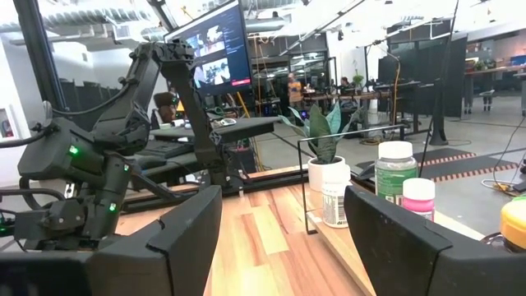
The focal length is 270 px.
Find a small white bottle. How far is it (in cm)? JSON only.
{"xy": [337, 183], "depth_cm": 40.6}
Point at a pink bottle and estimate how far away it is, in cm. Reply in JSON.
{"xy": [419, 187], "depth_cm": 34.8}
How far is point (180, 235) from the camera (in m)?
0.07
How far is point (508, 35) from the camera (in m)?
4.08
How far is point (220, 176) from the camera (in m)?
0.73
